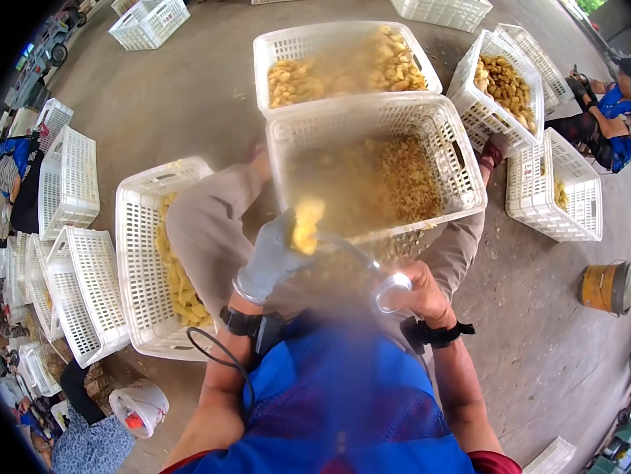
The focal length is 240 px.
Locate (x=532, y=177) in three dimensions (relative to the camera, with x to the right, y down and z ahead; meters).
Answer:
(0.837, -0.247, 0.640)

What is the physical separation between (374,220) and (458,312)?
1.605 ft

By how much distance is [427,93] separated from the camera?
1.745 feet

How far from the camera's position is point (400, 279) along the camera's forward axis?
30.8 cm

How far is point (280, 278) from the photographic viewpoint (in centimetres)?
31.4

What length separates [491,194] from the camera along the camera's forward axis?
80.3 centimetres

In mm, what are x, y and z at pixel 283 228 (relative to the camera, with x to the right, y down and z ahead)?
(-43, -11, 323)

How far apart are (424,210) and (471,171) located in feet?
0.799

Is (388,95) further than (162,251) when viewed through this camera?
No

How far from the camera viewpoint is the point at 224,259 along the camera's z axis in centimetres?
40.8

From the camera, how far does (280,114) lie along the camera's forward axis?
544 millimetres

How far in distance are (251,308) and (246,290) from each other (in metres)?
0.031

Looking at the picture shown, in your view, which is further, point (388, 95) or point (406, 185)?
point (406, 185)

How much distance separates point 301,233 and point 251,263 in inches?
3.23

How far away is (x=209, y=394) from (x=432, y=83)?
921mm

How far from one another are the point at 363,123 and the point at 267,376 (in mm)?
681

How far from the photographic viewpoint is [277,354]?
0.955ft

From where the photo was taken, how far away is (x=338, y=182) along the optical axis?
30.54 inches

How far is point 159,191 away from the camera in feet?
2.202

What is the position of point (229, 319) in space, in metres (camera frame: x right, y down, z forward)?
(-0.129, 0.119, 0.327)
